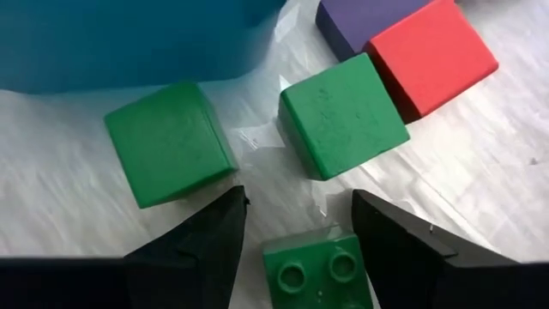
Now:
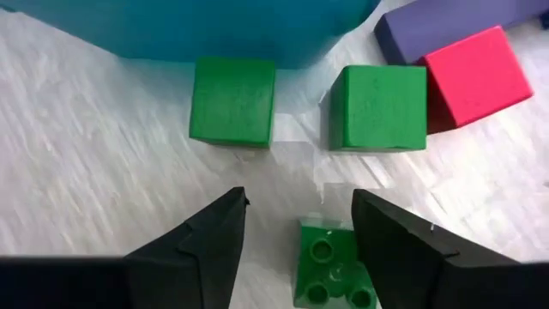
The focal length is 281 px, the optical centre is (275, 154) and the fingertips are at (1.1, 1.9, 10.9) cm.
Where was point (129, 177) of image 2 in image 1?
[57, 233]
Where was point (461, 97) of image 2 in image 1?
[421, 81]
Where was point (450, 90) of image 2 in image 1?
[407, 76]
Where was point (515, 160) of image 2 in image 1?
[494, 141]
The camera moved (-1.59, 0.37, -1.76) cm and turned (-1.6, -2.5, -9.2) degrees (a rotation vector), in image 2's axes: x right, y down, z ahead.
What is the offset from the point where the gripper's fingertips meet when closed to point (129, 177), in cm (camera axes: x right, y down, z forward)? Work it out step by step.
In image 1: (57, 233)
Lens distortion: small
Corrected for the turn = (57, 233) rotated by (1.6, 2.5, 9.2) degrees = (68, 189)
Disparity in x = 68 − 129 = -61 px
Pixels from centre = 68 − 275 = -207 px
Depth = (focal length × move right − pixels from centre × move ahead) / disparity = (281 × (-1.59) − (-207) × (-1.76)) / (-61) = (-446.79 − 364.32) / (-61) = -811.11 / (-61) = 13.3 cm
Right of the camera = (x − centre x) × depth / focal length = (129 − 275) × 13.3 / 281 = -6.9 cm
Down from the camera = (y − centre y) × depth / focal length = (177 − 154) × 13.3 / 281 = 1.1 cm
Offset = (right, down, depth) − fingertips = (-6.9, 1.1, 13.3) − (1.1, 1.9, 10.9) = (-8.0, -0.8, 2.4) cm
Would closing now pinch that exact spot? no
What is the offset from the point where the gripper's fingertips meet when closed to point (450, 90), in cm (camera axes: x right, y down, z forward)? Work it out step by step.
In image 1: (407, 76)
Lens distortion: small
Corrected for the turn = (407, 76) rotated by (1.6, 2.5, 9.2) degrees = (435, 89)
Disparity in x = 435 − 450 = -15 px
Pixels from centre = 435 − 275 = 160 px
Depth = (focal length × move right − pixels from centre × move ahead) / disparity = (281 × (-1.59) − 160 × (-1.76)) / (-15) = (-446.79 − (-281.6)) / (-15) = -165.19 / (-15) = 11.0 cm
Right of the camera = (x − centre x) × depth / focal length = (450 − 275) × 11.0 / 281 = 6.9 cm
Down from the camera = (y − centre y) × depth / focal length = (90 − 154) × 11.0 / 281 = -2.5 cm
Offset = (right, down, depth) − fingertips = (6.9, -2.5, 11.0) − (1.1, 1.9, 10.9) = (5.8, -4.4, 0.1) cm
Would closing now pinch that exact spot? no
